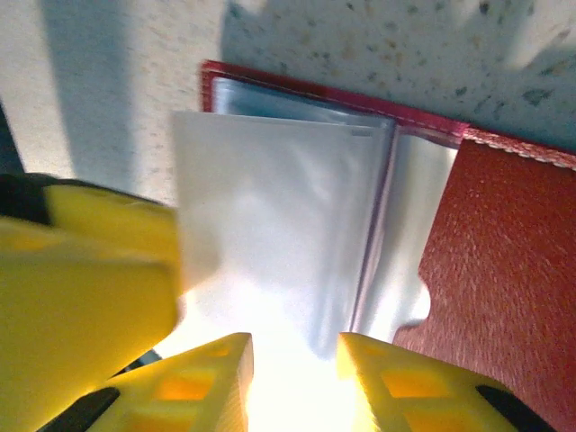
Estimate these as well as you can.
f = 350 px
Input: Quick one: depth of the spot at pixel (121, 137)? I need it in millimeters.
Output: 225
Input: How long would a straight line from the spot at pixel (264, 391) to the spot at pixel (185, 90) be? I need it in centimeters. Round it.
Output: 16
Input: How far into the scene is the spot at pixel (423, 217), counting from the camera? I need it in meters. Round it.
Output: 0.09
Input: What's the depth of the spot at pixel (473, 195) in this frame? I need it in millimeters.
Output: 79
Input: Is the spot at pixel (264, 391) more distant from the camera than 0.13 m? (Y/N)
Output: Y
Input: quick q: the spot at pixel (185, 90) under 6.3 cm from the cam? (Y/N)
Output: N
